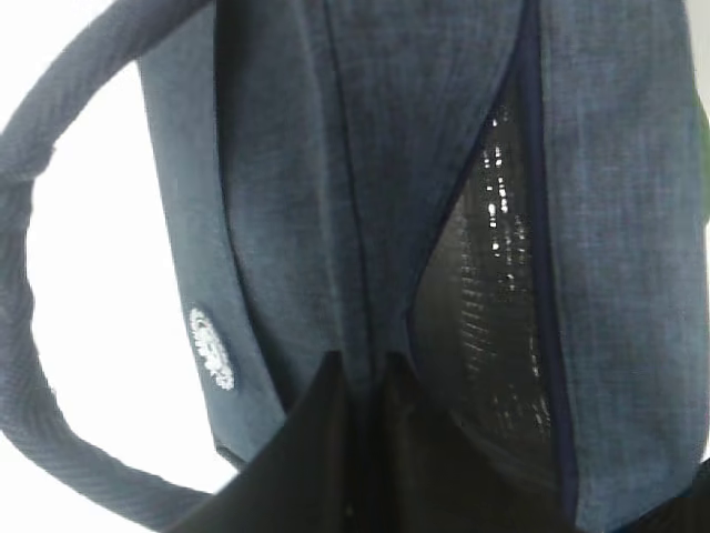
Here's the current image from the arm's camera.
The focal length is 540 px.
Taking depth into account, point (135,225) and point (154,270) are 3.3 centimeters apart.
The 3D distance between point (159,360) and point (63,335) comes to 6.7 centimeters.
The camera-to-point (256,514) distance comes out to 6.4 centimeters.
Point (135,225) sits 37.7 centimeters from the camera.
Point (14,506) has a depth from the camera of 38.6 centimeters.
